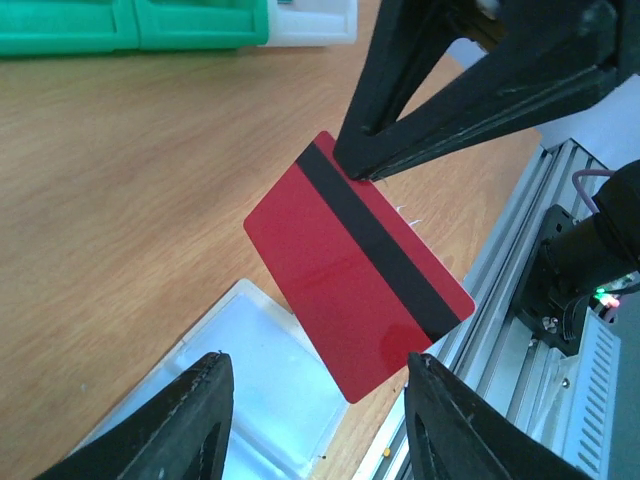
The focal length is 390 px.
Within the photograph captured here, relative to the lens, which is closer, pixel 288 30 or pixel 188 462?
pixel 188 462

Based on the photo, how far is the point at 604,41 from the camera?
0.279 feet

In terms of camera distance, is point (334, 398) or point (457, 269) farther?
point (457, 269)

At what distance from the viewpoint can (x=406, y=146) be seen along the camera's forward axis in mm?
117

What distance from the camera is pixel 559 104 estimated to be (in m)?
0.11

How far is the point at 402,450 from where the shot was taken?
24.7 centimetres

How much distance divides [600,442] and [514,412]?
8.5 centimetres

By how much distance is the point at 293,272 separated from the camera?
0.15 metres

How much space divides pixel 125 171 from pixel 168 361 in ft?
0.45

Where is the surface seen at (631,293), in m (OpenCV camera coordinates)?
(0.328, 0.059, 0.404)

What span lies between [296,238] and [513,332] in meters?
0.27

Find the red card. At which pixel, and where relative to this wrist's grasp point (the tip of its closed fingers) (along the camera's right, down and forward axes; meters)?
(355,300), offset (0.012, -0.013, 0.036)

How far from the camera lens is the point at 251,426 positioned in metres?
0.21

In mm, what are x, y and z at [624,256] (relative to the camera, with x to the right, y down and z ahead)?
(265, 17, 333)

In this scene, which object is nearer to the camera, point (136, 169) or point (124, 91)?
point (136, 169)

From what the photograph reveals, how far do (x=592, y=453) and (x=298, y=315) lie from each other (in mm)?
303

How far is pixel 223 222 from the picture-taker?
279mm

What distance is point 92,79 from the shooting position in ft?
0.98
